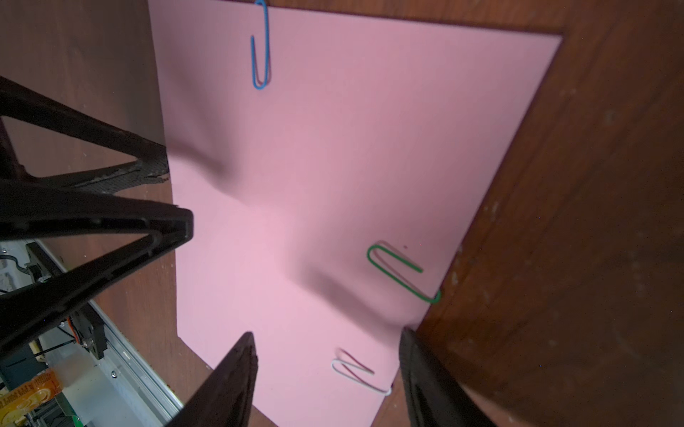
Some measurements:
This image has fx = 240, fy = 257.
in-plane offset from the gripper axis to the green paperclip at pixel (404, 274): right: 0.027 m, then up: 0.028 m
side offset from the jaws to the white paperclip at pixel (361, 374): right: 0.014 m
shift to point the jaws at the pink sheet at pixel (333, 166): right: 0.000 m, then up: 0.061 m
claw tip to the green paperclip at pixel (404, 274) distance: 0.040 m
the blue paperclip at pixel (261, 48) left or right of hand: left
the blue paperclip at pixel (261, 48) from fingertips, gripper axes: left: 0.027 m, then up: 0.098 m, then forward: 0.045 m
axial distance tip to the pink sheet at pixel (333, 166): 0.025 m
